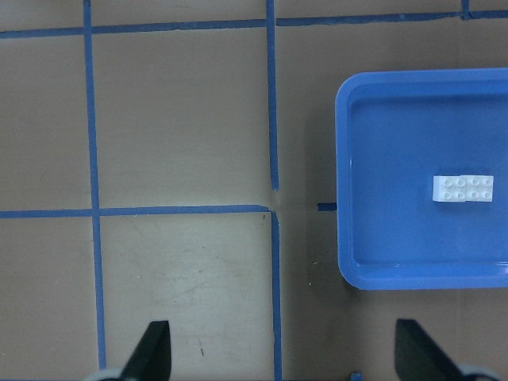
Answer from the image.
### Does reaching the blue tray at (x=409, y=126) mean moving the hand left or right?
right

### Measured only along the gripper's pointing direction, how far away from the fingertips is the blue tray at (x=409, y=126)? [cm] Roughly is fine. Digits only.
33

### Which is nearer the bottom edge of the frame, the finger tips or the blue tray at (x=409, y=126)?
the finger tips

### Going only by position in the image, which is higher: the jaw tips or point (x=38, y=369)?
the jaw tips

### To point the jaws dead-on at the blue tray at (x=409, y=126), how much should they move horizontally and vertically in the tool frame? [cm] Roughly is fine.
right 18 / up 11

